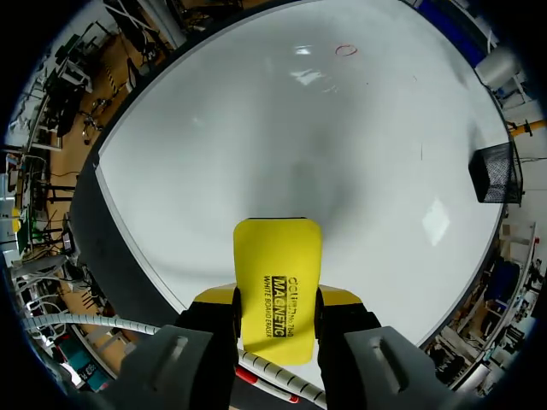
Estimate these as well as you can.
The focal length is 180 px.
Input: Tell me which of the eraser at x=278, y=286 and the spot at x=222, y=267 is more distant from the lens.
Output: Looks like the spot at x=222, y=267.
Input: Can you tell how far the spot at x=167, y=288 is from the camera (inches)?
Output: It's 6.6 inches away.
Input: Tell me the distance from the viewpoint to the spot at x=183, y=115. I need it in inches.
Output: Looks like 6.4 inches.
